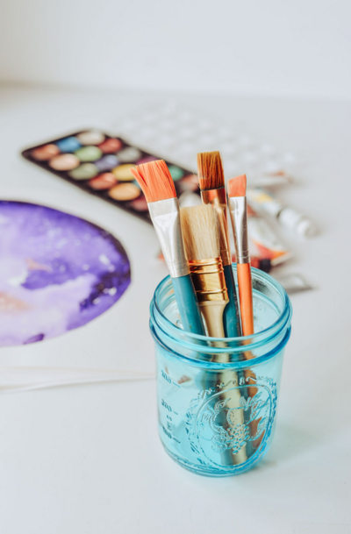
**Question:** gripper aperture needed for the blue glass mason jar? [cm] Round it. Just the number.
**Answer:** 7

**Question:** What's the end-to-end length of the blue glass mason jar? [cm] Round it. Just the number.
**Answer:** 13

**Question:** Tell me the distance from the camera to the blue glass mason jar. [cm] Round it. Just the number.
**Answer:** 43

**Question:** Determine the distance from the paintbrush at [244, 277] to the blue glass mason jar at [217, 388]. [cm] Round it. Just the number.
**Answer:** 7

